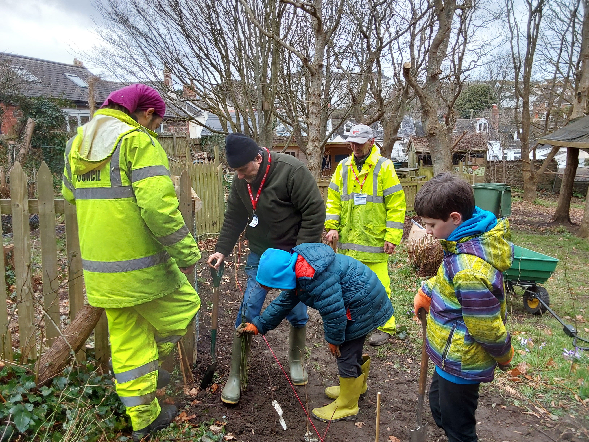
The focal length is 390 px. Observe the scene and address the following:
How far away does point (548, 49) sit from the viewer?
15.9 meters

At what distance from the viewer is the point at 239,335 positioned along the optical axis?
2812 mm

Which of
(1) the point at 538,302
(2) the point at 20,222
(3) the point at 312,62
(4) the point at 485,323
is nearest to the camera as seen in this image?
(4) the point at 485,323

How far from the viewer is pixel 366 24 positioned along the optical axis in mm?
12625

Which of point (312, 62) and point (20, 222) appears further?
point (312, 62)

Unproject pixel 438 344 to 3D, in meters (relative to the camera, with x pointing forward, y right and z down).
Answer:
(1.92, 0.71, 0.61)

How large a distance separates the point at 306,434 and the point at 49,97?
51.7 feet

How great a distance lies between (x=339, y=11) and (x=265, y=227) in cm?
997

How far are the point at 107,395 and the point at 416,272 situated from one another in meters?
4.75

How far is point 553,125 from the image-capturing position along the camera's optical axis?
2228 cm

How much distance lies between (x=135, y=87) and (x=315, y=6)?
19.8ft

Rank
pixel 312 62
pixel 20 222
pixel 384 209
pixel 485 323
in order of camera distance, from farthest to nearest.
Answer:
pixel 312 62 > pixel 384 209 > pixel 20 222 > pixel 485 323

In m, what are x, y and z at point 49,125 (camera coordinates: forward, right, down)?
(13.22, -8.39, -3.27)

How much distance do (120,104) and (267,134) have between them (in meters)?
11.7

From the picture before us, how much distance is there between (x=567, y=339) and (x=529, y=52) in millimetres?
14798

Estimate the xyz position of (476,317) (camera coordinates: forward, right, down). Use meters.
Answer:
(1.70, 0.80, 0.42)

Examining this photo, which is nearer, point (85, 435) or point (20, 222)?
point (85, 435)

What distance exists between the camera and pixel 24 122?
480 inches

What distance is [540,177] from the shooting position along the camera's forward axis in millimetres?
18000

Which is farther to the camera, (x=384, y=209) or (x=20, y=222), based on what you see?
(x=384, y=209)

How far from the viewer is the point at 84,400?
2.44 m

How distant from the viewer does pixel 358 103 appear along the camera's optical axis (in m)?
13.8

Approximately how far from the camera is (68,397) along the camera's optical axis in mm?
2420
